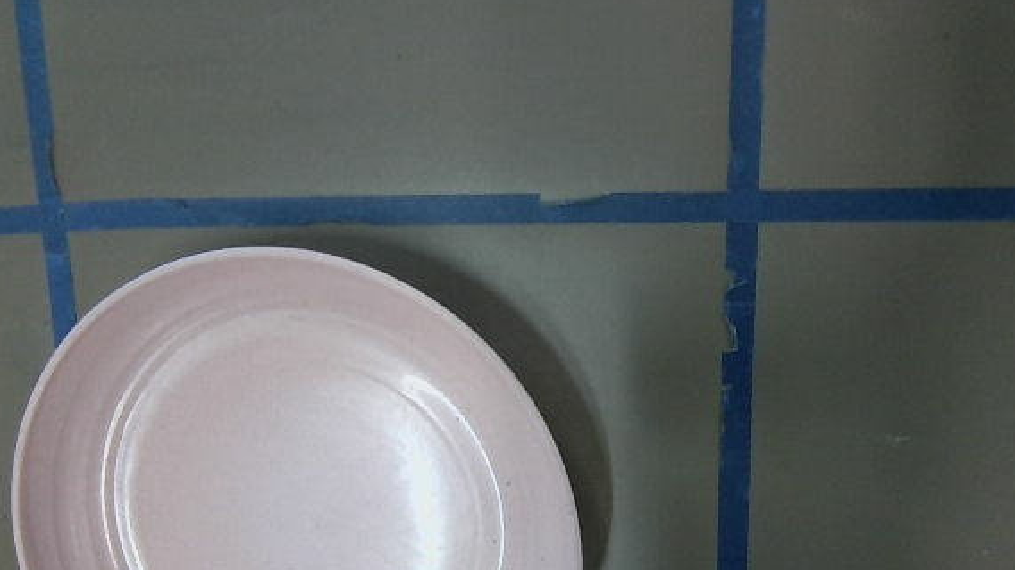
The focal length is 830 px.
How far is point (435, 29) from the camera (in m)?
0.265
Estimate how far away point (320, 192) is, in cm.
28.1
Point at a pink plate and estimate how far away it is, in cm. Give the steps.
Position in the image: (276, 454)
Endpoints: (13, 511), (574, 511)
Span in pixels = 574 - 13 = 561 px
Actual span ≈ 20.0 cm
Depth = focal length * actual span / span in pixels = 830 * 20.0 / 561 = 29.6 cm
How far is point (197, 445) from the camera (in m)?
0.299
